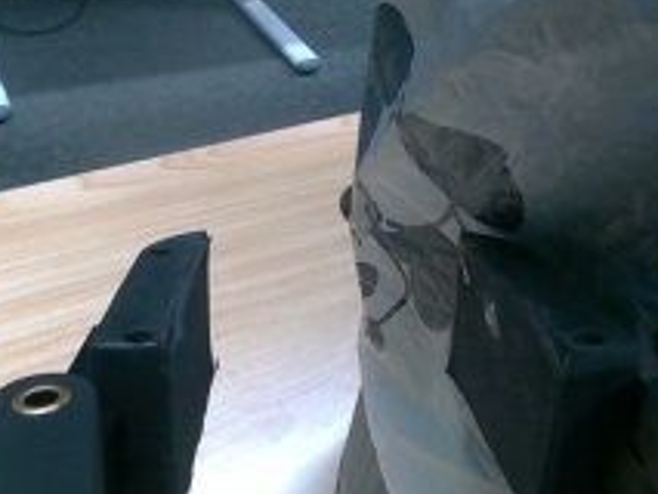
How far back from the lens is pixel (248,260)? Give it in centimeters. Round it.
Looks like 33 cm.
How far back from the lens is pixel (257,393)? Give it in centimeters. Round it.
Looks like 28 cm.
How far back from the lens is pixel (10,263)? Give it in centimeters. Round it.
Looks like 31 cm.
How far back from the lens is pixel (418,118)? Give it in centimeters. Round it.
Looks like 9 cm.
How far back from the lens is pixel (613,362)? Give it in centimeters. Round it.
Looks like 7 cm.
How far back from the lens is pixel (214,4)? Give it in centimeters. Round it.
Looks like 182 cm.
